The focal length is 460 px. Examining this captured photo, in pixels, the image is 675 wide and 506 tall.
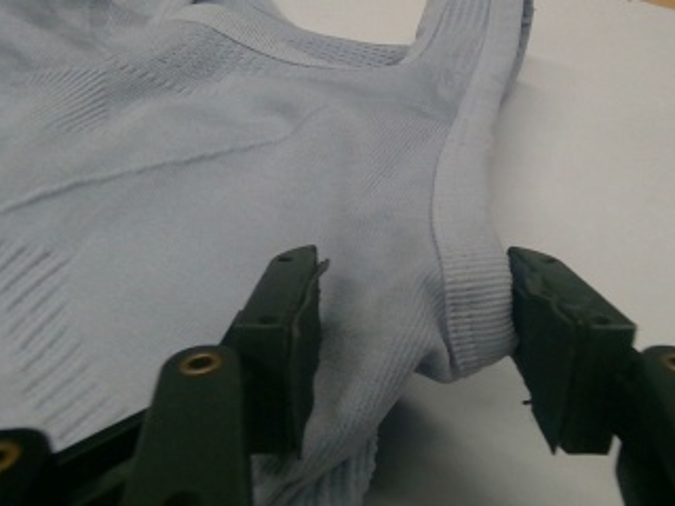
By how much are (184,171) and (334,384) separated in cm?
12.4

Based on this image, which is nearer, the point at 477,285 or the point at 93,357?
the point at 477,285

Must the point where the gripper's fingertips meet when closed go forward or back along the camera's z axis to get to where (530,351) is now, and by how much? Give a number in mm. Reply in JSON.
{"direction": "back", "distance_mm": 30}

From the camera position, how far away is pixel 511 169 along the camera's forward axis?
19.0 centimetres

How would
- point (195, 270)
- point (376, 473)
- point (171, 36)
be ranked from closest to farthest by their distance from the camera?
1. point (376, 473)
2. point (195, 270)
3. point (171, 36)

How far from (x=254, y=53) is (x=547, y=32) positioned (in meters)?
0.167

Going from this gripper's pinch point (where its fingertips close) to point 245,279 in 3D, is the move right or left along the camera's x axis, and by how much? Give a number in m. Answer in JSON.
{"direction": "left", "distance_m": 0.046}

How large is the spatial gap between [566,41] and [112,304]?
263 millimetres

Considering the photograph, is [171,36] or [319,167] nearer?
[319,167]

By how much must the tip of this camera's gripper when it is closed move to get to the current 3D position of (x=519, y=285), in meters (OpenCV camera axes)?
(0.018, 0.000, -0.025)

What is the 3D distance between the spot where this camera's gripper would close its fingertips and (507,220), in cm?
8.1

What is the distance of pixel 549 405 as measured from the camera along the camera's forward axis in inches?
2.93

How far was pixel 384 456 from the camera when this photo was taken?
0.405 feet

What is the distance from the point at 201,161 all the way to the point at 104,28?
0.403ft

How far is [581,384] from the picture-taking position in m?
0.068

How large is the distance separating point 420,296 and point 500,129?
139 mm

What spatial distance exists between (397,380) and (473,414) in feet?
0.170

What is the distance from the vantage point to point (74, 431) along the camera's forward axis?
0.115 meters

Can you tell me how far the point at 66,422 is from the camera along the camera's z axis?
0.118 m

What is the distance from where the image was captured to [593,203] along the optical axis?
0.583 ft

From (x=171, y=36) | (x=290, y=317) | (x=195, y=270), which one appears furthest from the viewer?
(x=171, y=36)

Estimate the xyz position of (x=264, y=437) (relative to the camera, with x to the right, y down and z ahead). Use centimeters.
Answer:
(-1.1, 2.9, 7.4)

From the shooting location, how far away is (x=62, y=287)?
15.6 centimetres

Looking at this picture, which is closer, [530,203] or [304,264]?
[304,264]

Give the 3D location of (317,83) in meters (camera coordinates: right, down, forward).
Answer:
(-0.009, -0.078, 0.213)

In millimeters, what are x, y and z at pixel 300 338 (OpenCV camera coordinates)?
(-6, 14, 77)

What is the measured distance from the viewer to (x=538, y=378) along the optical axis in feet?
0.254
